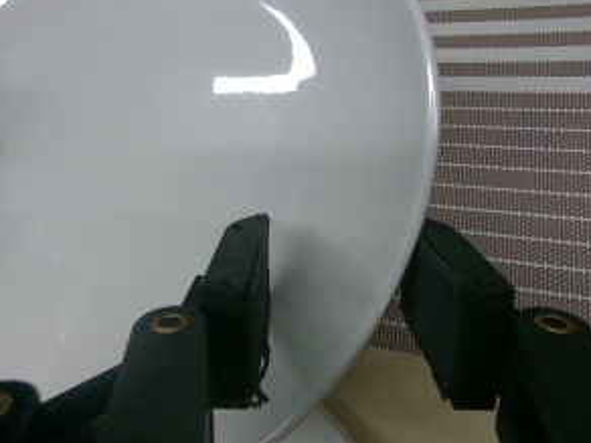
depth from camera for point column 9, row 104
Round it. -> 17 cm or so.
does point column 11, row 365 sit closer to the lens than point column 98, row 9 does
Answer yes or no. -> Yes
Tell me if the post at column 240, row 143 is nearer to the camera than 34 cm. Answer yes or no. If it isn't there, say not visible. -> not visible
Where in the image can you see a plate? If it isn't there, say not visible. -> column 154, row 148
